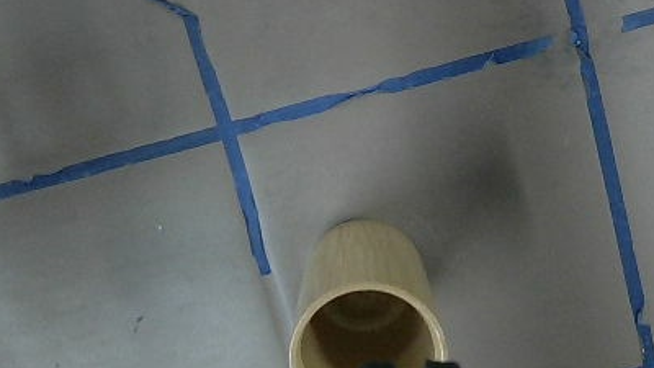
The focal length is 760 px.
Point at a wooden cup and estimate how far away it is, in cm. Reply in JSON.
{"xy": [365, 324], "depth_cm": 50.5}
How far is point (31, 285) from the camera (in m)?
0.507
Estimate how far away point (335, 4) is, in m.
0.481
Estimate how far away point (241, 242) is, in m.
0.505
